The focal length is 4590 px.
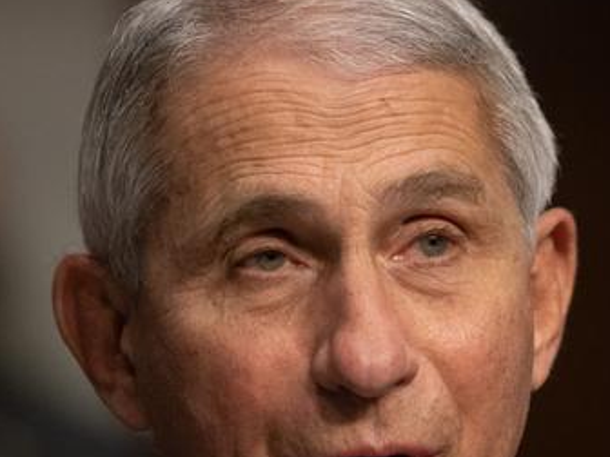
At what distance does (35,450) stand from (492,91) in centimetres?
440

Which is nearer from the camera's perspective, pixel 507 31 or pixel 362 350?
pixel 362 350

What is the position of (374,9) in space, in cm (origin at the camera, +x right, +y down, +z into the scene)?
(7, -22, 456)

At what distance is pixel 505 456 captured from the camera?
15.1ft

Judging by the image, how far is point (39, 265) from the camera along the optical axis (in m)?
10.6

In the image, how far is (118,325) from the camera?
488cm

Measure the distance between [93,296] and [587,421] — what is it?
5.27 metres

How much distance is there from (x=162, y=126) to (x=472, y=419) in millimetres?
440

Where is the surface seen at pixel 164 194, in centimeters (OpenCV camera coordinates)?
(-14, -3, 459)

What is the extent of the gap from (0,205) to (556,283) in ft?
17.9

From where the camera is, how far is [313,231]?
14.6 ft

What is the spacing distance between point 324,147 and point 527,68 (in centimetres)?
575

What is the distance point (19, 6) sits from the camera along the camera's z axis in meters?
11.0

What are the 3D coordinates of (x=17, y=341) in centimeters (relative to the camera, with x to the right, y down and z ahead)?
(-63, 25, 1002)

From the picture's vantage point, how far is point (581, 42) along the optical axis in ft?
33.6

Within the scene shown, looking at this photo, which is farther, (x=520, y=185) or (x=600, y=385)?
(x=600, y=385)

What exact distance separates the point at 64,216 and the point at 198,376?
6.30m

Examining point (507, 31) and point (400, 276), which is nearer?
point (400, 276)

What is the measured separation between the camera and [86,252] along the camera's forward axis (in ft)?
16.0

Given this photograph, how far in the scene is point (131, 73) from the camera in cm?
470

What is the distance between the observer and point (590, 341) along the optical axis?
33.2ft
